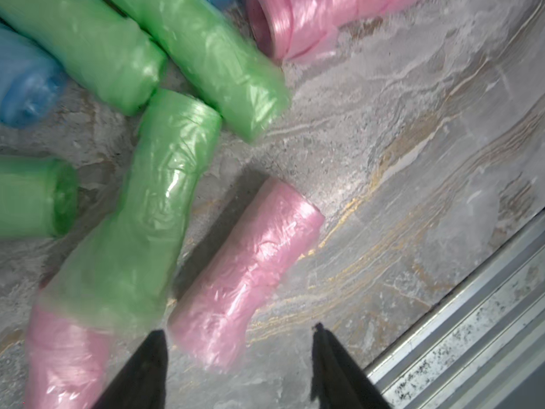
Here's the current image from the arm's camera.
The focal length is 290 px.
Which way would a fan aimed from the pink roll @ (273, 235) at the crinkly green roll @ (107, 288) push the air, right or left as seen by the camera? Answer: left
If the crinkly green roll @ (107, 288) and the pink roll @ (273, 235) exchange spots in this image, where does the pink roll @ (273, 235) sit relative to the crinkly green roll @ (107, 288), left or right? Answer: left
